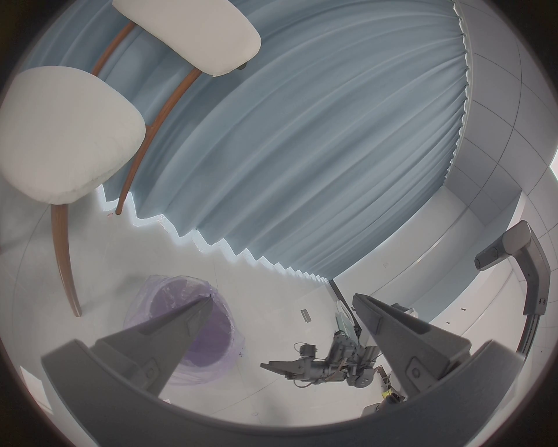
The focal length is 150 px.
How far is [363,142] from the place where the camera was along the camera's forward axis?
2.242 feet

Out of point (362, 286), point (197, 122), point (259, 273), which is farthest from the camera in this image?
point (362, 286)

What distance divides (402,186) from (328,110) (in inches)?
44.54

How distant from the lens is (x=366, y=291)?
214.6 centimetres

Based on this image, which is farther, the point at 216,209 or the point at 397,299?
the point at 397,299

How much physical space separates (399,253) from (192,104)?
3.005 meters

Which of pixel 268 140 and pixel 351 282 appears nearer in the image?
pixel 268 140

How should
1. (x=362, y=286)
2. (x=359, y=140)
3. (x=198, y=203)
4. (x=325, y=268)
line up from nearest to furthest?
(x=198, y=203) → (x=359, y=140) → (x=325, y=268) → (x=362, y=286)

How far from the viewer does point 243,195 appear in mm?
686

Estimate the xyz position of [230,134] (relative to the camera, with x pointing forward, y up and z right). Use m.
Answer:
(0.505, 0.337, -0.183)

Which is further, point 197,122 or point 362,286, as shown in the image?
point 362,286

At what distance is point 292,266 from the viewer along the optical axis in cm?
144.1

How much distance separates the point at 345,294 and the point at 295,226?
6.571 feet

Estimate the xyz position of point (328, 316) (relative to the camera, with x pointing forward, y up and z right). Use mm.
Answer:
(1501, -1057, 565)

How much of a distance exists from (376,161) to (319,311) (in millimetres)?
1463

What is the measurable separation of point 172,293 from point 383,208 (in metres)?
1.665

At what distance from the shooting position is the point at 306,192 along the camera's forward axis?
783 mm

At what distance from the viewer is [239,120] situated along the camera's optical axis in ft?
1.596

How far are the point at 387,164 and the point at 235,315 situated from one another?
1311 millimetres

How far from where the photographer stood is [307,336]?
947 millimetres

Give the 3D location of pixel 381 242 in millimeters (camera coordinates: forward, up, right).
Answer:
(2199, -314, 1712)

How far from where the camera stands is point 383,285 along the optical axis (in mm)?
2054

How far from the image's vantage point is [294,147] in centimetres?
60.9
